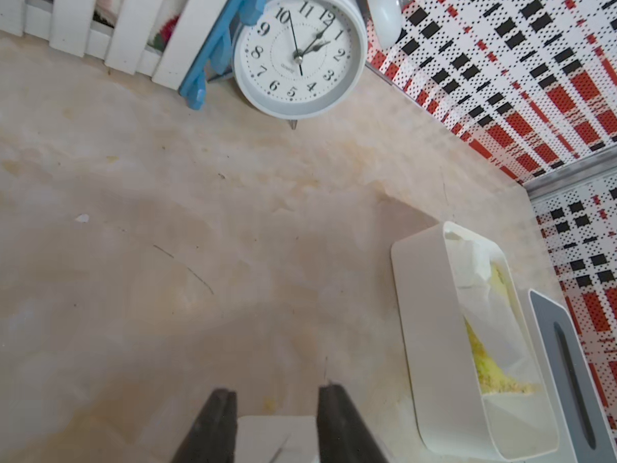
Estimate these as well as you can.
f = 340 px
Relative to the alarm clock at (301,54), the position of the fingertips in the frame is lower.
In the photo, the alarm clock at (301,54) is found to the right of the gripper.
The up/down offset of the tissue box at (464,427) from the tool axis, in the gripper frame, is 16.8 centimeters down.
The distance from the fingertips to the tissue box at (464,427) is 24.5 centimeters.
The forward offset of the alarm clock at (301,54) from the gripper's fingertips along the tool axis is 22.2 centimeters.
